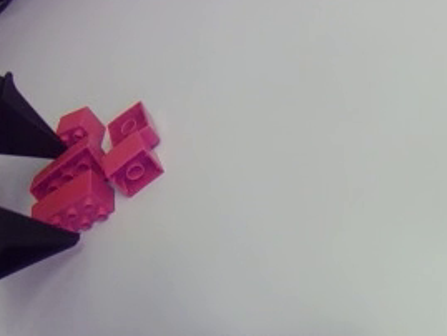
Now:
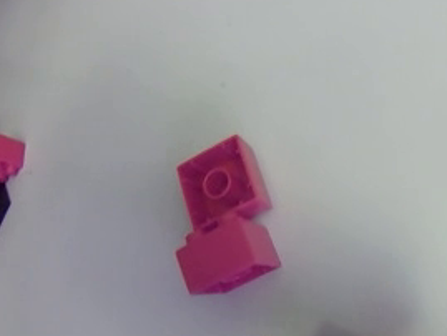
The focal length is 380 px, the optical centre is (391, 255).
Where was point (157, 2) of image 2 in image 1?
[97, 59]
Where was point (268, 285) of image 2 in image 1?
[156, 185]
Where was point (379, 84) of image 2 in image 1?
[223, 70]
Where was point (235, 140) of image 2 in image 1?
[139, 105]
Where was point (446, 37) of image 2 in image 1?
[263, 38]
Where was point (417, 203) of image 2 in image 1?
[242, 120]
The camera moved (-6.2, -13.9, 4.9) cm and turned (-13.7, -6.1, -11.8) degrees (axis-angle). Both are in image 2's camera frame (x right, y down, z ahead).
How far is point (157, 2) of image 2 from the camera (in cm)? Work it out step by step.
In image 1: (97, 59)
Lens distortion: too large to triangulate
Estimated depth: about 17.1 cm
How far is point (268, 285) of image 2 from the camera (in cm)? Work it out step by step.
In image 1: (156, 185)
Lens distortion: too large to triangulate
Estimated depth: about 15.9 cm
